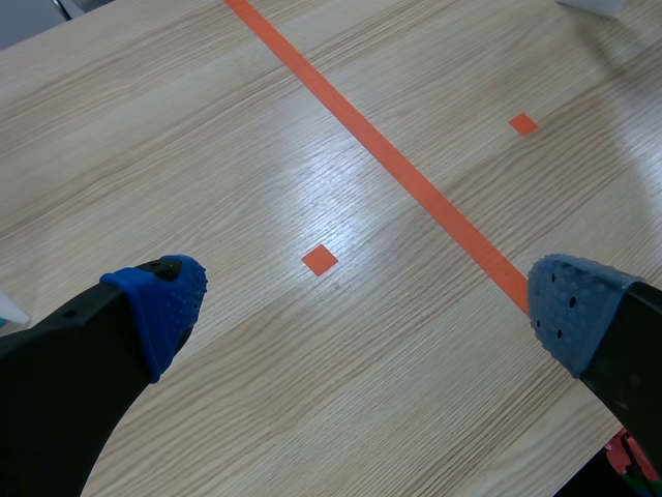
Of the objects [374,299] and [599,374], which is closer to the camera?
[599,374]

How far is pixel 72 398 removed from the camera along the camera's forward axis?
0.231 feet

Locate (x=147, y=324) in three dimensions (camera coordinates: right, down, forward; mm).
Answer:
(-41, 15, 89)

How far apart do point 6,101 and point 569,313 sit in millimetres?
502

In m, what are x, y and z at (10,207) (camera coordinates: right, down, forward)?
(-0.274, -0.042, 0.340)

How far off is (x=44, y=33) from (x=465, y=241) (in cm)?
47.9

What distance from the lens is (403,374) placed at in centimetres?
27.2

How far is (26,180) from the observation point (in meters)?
0.351

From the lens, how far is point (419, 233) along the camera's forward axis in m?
0.314

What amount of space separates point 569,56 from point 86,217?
1.514 ft

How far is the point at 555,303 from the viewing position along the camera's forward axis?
9.6 centimetres

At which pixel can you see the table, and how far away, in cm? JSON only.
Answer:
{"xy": [207, 124], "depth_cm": 36.8}

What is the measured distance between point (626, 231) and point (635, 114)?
12.2cm

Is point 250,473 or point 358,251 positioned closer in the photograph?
point 250,473

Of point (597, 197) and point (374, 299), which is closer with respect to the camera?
point (374, 299)

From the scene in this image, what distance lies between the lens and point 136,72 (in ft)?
1.308

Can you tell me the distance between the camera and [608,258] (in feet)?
0.984

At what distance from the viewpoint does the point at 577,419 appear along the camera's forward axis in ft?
0.842
